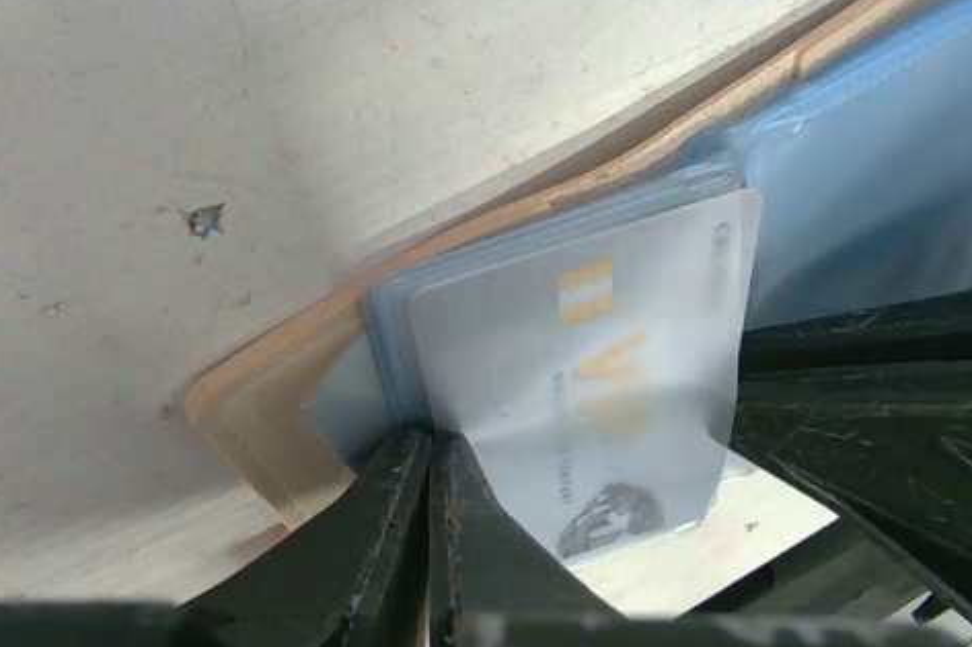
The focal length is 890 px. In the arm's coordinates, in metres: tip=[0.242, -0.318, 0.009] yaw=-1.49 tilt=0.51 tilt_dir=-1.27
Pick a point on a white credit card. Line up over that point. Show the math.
White credit card: pixel (576, 339)
Where the gripper would land: (416, 426)
Offset right in the picture ~ 0.024 m
Offset up in the picture ~ 0.019 m
Picture right, in the arm's axes = (cos(yaw), sin(yaw)) = (cos(-1.49), sin(-1.49)) = (0.081, -0.997)
Picture up, in the arm's axes = (-sin(yaw), cos(yaw)) = (0.997, 0.081)
Move = offset right * picture right + offset up * picture up = 0.024 * (0.081, -0.997) + 0.019 * (0.997, 0.081) = (0.021, -0.022) m
Target = tip + move = (0.242, -0.318) + (0.021, -0.022) = (0.263, -0.340) m
Distance to move = sqrt(0.021**2 + (-0.022)**2) = 0.030 m
Lined up before the move (within 0.02 m)? 0.030 >= 0.02, so no
